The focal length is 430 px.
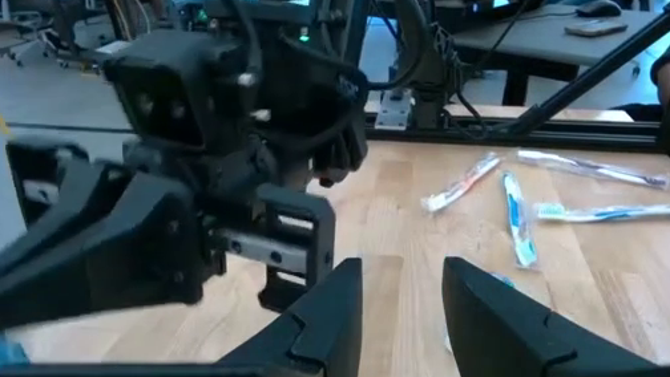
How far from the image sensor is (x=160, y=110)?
0.20 metres

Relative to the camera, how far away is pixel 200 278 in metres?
0.19

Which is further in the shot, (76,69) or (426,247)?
(76,69)

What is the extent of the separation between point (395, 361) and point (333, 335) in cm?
29.8

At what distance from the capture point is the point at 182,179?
21.0cm

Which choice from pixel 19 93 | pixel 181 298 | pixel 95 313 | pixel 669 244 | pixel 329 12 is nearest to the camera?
pixel 95 313

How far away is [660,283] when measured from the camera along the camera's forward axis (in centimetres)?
38.8

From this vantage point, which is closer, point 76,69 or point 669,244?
point 669,244

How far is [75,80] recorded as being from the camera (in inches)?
158.16

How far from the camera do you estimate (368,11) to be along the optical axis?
34.9 cm

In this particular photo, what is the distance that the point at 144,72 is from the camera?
0.19 m

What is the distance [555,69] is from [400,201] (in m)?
0.62

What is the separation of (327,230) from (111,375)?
0.14 meters

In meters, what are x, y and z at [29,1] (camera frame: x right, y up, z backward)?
(-2.847, 1.745, -4.198)

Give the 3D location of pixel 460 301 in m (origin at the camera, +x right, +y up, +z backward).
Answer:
(0.026, -0.024, -0.088)

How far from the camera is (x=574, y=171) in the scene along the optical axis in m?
0.57

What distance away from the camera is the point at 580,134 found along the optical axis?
635 mm

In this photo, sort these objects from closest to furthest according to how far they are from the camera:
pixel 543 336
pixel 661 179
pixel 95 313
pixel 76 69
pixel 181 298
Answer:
pixel 543 336, pixel 95 313, pixel 181 298, pixel 661 179, pixel 76 69

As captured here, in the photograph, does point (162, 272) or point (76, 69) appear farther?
point (76, 69)

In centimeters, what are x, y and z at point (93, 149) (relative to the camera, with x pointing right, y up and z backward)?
(-149.5, 24.2, -275.6)

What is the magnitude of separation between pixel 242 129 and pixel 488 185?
42.2cm

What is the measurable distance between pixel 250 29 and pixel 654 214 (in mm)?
496

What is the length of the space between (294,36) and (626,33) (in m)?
1.04
